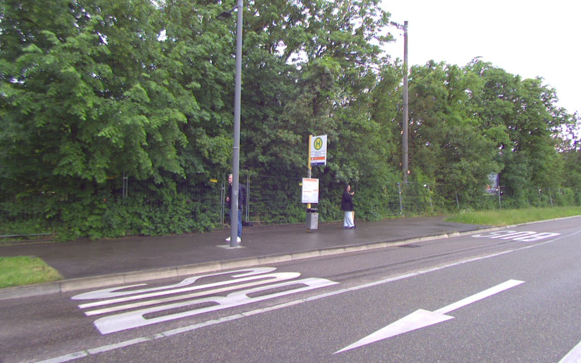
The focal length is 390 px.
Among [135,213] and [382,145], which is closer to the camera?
[135,213]

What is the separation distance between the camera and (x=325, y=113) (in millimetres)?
16392

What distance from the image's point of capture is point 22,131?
9.52 meters

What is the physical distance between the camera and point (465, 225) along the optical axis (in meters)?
16.9

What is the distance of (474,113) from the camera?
3180 cm

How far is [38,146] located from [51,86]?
2.92 metres

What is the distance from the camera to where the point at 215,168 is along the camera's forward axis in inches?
540

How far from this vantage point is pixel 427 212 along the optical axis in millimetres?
23152

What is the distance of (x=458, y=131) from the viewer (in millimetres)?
27242

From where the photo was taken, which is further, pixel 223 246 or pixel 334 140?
pixel 334 140

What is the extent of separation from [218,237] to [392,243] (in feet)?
17.9

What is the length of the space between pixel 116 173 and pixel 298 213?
7.79 metres

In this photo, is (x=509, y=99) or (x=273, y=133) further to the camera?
(x=509, y=99)

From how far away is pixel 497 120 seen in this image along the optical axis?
109 feet

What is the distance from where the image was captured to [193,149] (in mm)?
13466

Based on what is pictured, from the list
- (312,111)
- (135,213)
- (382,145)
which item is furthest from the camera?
(382,145)

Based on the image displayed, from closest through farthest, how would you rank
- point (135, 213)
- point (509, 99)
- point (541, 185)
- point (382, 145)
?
point (135, 213) < point (382, 145) < point (509, 99) < point (541, 185)

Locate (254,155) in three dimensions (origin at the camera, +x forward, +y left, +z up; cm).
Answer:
(1502, 141, 98)

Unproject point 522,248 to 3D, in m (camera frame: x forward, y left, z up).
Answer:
(11.39, -6.87, -1.91)

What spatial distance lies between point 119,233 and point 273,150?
625 centimetres

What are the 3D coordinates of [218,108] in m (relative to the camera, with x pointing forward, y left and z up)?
(15.49, 2.89, 2.83)

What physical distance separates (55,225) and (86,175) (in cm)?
246

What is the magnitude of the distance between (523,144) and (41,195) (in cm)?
3873
